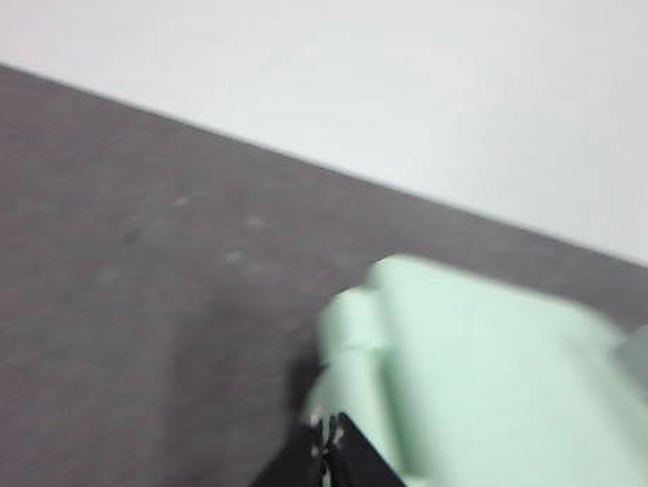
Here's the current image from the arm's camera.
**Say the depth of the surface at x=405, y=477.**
Somewhere near 23.6 cm.

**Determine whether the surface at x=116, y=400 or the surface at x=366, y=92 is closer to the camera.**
The surface at x=116, y=400 is in front.

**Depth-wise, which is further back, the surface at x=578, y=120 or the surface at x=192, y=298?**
My answer is the surface at x=578, y=120.

